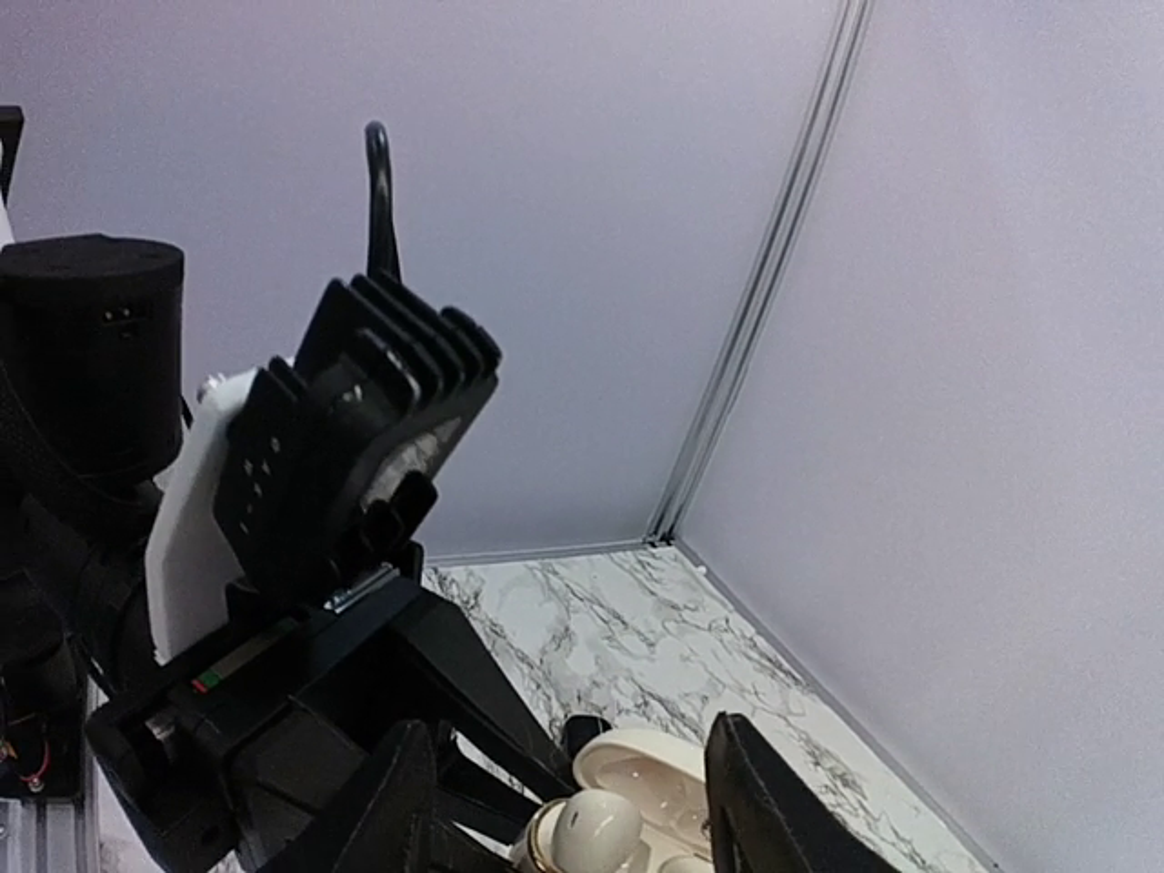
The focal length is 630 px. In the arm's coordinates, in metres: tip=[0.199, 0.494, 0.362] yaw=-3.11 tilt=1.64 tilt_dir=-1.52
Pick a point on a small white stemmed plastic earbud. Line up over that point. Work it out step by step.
Small white stemmed plastic earbud: at (601, 822)
Going straight down, the gripper lands at: (528, 838)
Gap right in the picture ≈ 0.011 m
Gap up in the picture ≈ 0.001 m
Picture right, in the arm's axes = (cos(yaw), sin(yaw)) = (cos(-3.11), sin(-3.11)) = (-1.000, -0.032)
Picture up, in the arm's axes = (-sin(yaw), cos(yaw)) = (0.032, -1.000)
Move = gap right * picture right + gap up * picture up = 0.011 * (-1.000, -0.032) + 0.001 * (0.032, -1.000) = (-0.011, -0.001) m
New position = tip + move = (0.199, 0.494) + (-0.011, -0.001) = (0.188, 0.493) m
Distance to move = sqrt((-0.011)^2 + (-0.001)^2) = 0.011 m
Lined up to begin with (within 0.02 m)? 0.011 < 0.02, so yes
